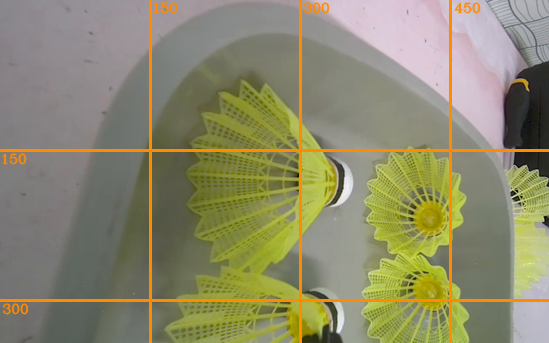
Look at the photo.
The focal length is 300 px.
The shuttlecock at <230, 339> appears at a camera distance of 12.1 cm.
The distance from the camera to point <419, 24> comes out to 25.1 cm.
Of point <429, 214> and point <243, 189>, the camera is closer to point <243, 189>.
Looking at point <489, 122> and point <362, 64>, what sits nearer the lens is point <362, 64>.
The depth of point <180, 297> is 12.6 cm.
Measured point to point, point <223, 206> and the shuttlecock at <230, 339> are 5.0 cm apart.
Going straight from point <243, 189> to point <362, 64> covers 6.8 cm.
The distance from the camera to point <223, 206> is 13.1 cm.
